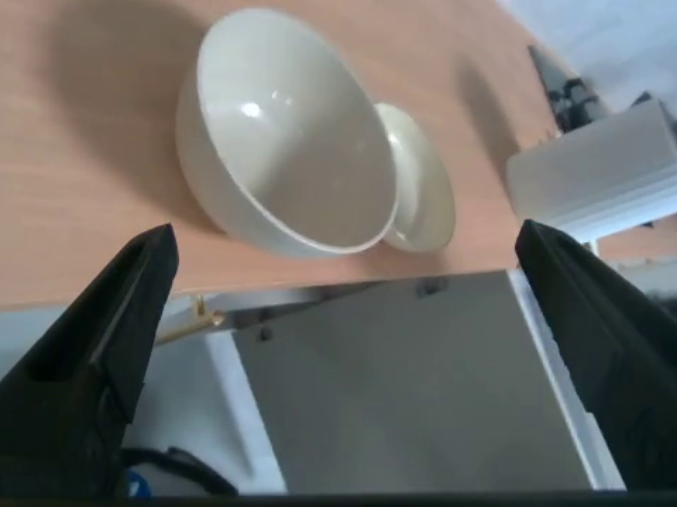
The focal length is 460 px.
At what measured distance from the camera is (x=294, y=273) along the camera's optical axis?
0.286 m

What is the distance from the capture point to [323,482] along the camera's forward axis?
90.5cm

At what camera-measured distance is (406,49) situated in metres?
0.550

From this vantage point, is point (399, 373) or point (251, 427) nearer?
point (399, 373)

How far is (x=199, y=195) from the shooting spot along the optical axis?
0.708 feet

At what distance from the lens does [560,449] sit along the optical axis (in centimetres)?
60.2

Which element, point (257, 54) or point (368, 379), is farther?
point (368, 379)

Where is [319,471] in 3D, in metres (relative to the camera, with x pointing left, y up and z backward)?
(0.039, -0.434, -0.905)

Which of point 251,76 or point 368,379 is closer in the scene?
point 251,76

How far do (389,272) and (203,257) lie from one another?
171mm

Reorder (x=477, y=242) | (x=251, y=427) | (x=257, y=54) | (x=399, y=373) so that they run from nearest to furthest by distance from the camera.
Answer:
(x=257, y=54) → (x=477, y=242) → (x=399, y=373) → (x=251, y=427)

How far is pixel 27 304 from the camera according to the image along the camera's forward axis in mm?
171

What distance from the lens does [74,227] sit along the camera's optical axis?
193 millimetres

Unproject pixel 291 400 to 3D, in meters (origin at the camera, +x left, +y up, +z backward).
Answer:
(0.095, -0.295, -0.910)

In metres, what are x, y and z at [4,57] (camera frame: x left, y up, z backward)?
(0.146, 0.086, -0.193)

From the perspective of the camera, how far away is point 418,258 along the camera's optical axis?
1.341ft

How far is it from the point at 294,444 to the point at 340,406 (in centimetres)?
19.0

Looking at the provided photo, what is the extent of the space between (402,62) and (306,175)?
0.968 feet

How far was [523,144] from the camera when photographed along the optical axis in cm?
77.2

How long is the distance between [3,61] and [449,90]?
52.3 centimetres

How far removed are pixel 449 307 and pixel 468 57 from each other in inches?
15.22

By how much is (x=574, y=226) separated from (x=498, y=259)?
0.486 ft

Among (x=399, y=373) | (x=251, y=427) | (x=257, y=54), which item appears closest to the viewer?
(x=257, y=54)
